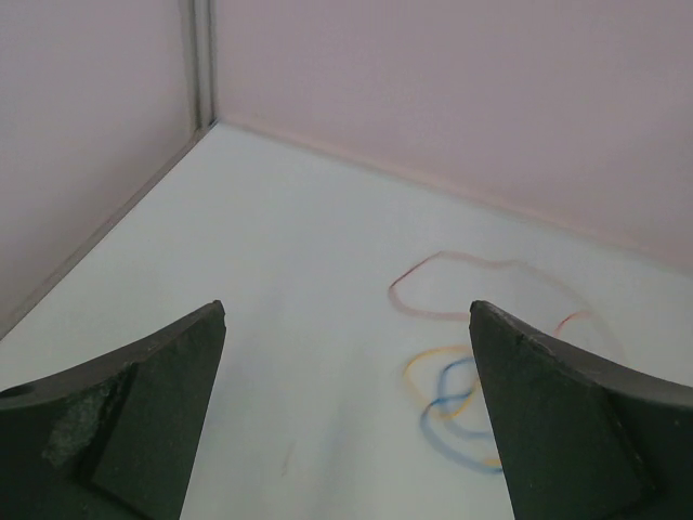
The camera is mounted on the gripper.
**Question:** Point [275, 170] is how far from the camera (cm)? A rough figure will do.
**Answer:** Somewhere near 52 centimetres.

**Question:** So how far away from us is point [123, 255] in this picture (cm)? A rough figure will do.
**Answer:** Approximately 39 centimetres.

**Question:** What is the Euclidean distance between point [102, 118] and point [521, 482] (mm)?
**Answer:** 465 millimetres

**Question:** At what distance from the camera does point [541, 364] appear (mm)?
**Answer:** 96 millimetres, roughly.

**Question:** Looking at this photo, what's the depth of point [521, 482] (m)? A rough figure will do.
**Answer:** Maybe 0.11 metres.

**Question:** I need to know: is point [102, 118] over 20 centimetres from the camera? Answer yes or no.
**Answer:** yes

